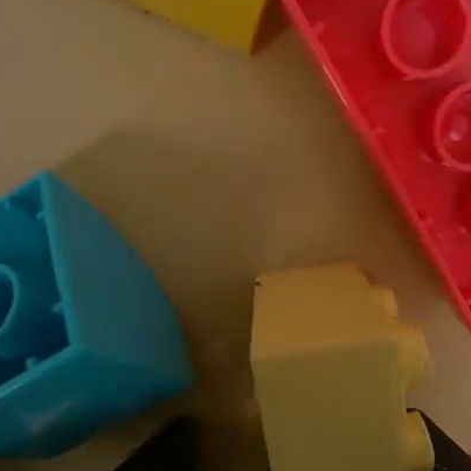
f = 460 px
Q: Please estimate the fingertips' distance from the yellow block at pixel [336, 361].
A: The fingertips are 42mm from the yellow block at pixel [336, 361].
